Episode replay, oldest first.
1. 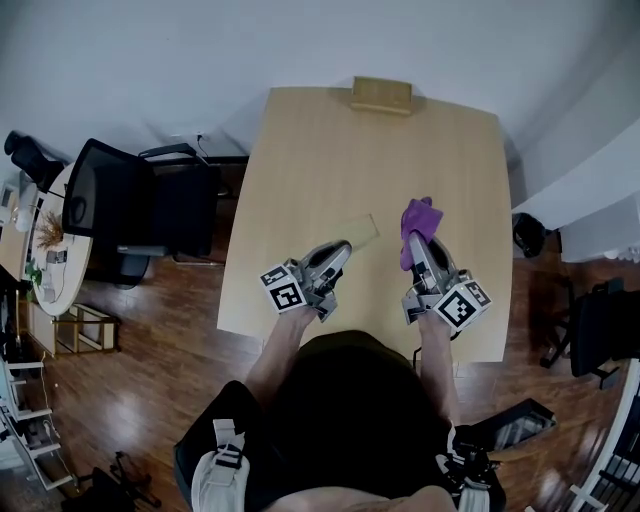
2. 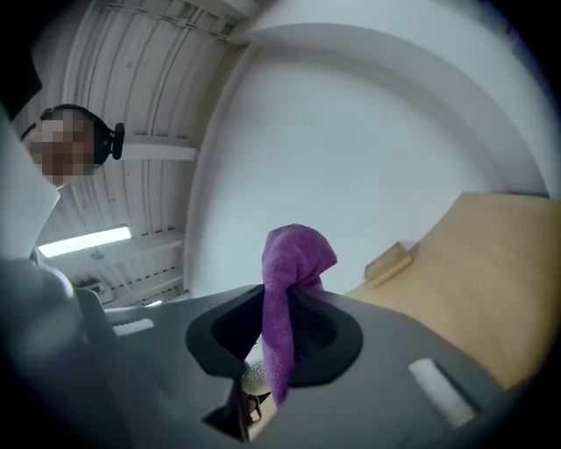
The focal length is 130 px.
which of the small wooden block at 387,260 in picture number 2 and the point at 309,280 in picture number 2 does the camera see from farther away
small wooden block at 387,260 in picture number 2
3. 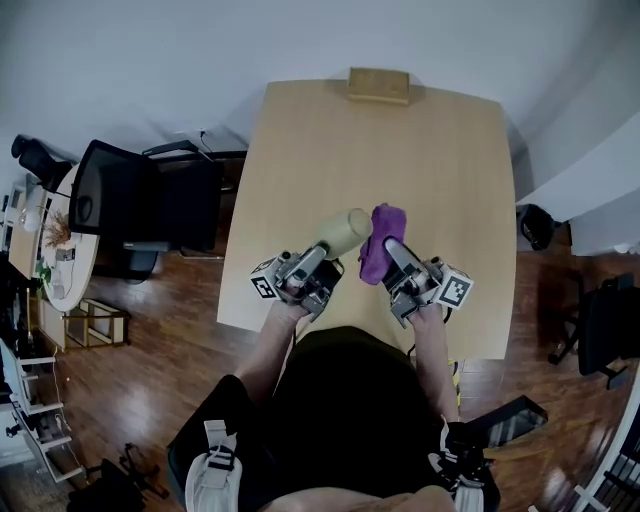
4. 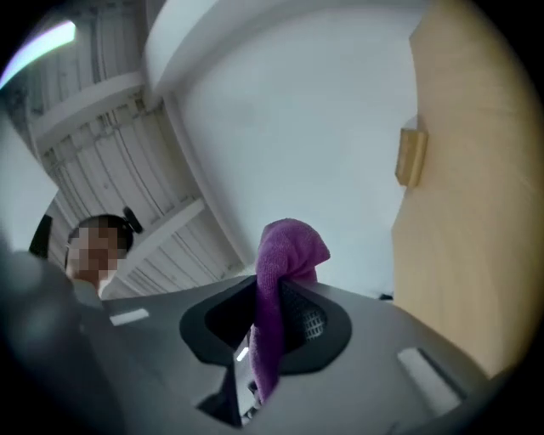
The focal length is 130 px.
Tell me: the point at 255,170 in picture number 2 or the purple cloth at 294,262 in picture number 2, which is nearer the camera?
purple cloth at 294,262 in picture number 2
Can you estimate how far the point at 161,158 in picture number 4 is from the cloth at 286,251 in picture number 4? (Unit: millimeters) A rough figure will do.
1717
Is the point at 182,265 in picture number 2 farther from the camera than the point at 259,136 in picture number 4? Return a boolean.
true
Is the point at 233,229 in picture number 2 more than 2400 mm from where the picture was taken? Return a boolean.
false
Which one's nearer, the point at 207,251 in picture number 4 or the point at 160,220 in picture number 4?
point at 160,220 in picture number 4
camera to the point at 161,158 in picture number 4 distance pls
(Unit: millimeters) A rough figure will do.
1132
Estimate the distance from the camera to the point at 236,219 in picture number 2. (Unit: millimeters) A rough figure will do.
1128
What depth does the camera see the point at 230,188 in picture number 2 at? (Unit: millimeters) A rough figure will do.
1096
